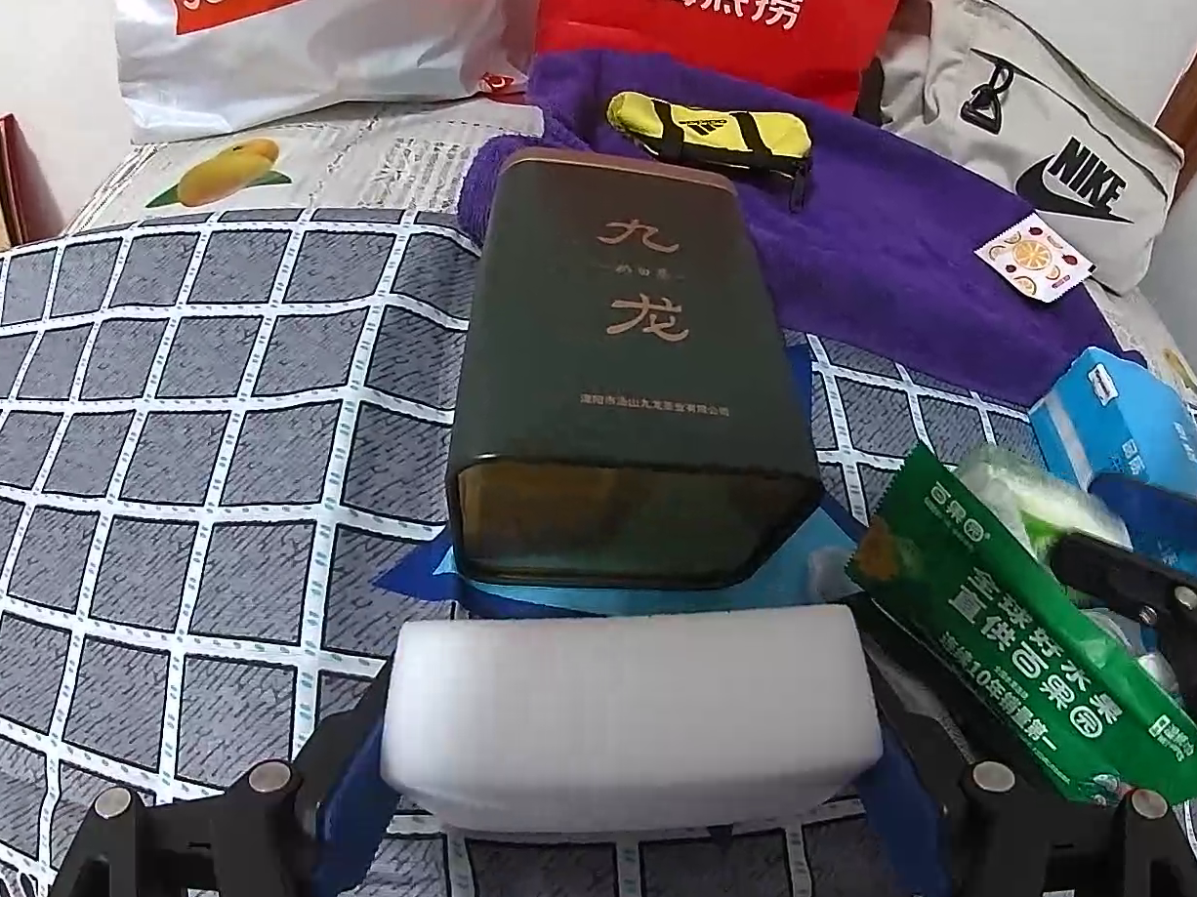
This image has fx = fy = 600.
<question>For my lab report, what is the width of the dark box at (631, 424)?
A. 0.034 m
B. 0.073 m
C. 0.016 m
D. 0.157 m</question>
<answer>B. 0.073 m</answer>
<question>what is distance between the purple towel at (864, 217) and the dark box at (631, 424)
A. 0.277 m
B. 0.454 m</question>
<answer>A. 0.277 m</answer>
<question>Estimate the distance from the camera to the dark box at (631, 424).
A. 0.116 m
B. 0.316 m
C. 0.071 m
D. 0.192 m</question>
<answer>A. 0.116 m</answer>
